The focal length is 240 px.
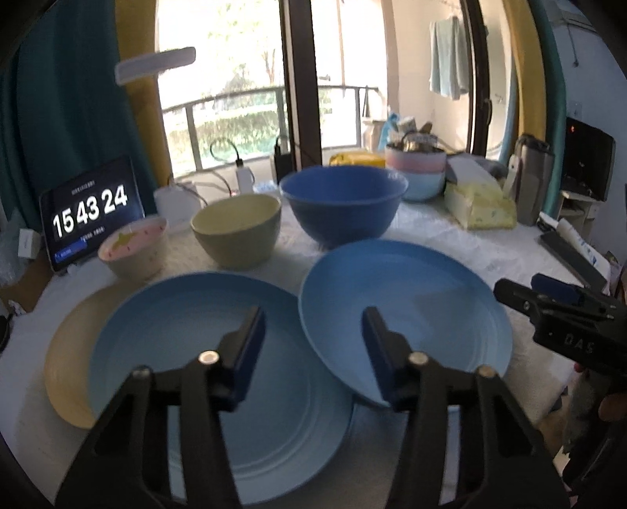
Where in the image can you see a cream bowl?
(237,229)

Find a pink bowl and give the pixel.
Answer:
[133,251]

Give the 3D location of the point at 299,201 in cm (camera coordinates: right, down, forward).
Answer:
(-1.2, -5.4, 24.6)

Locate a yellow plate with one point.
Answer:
(66, 345)

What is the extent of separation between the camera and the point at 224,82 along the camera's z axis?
4.918 feet

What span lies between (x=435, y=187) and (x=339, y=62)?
2196 mm

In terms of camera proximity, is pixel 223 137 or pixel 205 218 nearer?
pixel 205 218

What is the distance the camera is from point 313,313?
6.98 inches

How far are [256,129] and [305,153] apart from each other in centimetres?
148.7

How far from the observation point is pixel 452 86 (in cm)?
115.9

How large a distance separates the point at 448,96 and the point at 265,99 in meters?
1.434

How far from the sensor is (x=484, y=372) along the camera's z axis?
0.063 metres

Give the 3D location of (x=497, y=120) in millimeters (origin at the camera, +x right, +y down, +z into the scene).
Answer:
(1494, -1068, 1266)

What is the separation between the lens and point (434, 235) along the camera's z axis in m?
0.317

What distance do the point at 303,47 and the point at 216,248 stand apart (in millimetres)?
543

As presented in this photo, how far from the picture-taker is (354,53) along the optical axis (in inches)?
68.37

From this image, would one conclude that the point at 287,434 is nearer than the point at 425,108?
Yes

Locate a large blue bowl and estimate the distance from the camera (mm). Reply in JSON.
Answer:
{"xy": [341, 208], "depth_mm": 232}

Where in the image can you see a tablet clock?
(90, 213)

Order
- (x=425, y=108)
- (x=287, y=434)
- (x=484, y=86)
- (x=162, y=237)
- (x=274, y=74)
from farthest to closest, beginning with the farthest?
1. (x=425, y=108)
2. (x=274, y=74)
3. (x=484, y=86)
4. (x=162, y=237)
5. (x=287, y=434)

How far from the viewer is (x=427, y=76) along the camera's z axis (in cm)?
176.2

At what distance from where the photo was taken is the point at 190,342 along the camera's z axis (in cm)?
17.3
